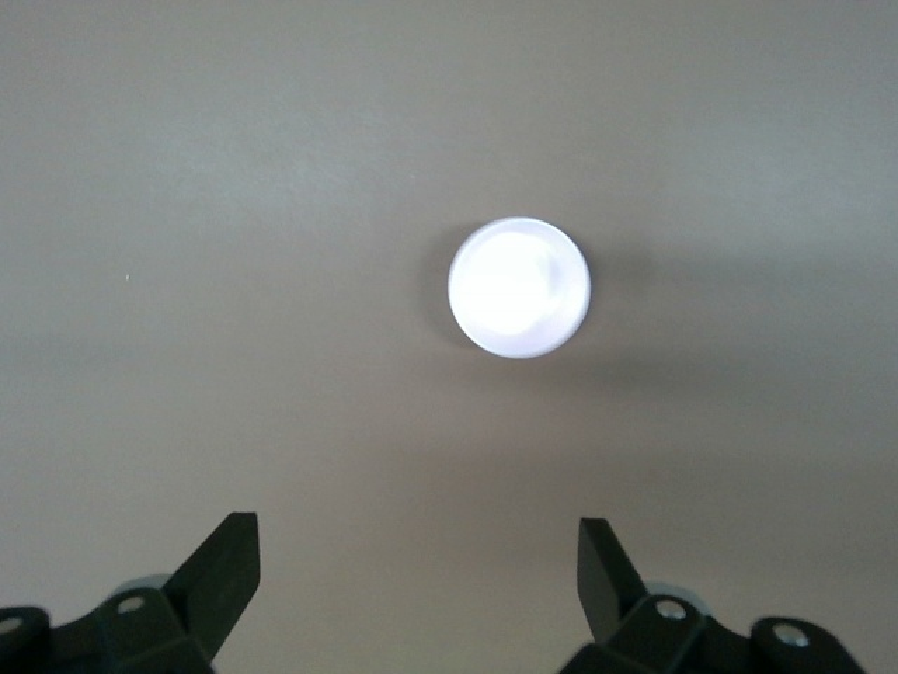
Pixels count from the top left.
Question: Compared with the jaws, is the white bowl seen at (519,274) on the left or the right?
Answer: right

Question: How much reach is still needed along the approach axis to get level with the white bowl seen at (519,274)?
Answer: 33.7 cm

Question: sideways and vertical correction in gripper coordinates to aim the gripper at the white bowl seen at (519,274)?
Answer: right by 7.0 cm and up by 9.5 cm

